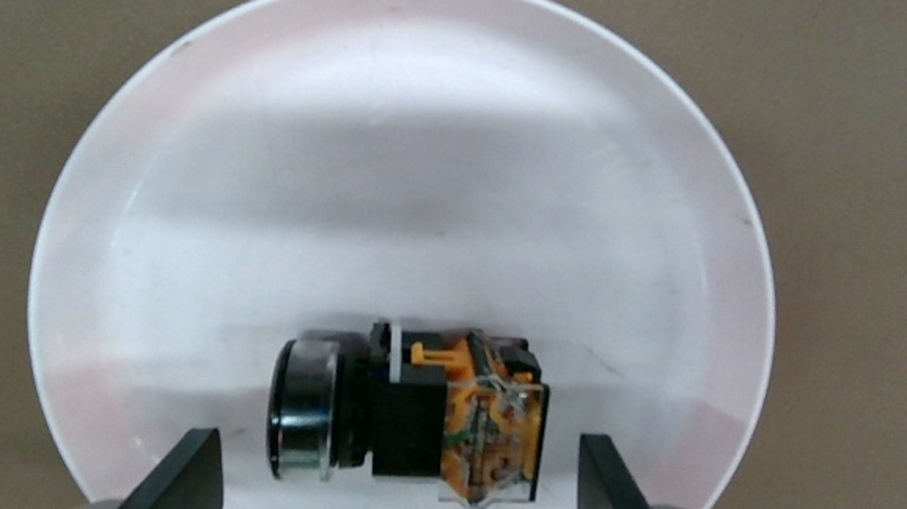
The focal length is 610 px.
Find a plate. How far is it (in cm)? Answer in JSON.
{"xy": [411, 162], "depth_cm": 15.7}
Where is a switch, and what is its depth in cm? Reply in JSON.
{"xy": [411, 409], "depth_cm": 14.5}
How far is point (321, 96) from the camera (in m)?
0.150
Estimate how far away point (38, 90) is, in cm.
15.2
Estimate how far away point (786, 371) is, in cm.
17.6
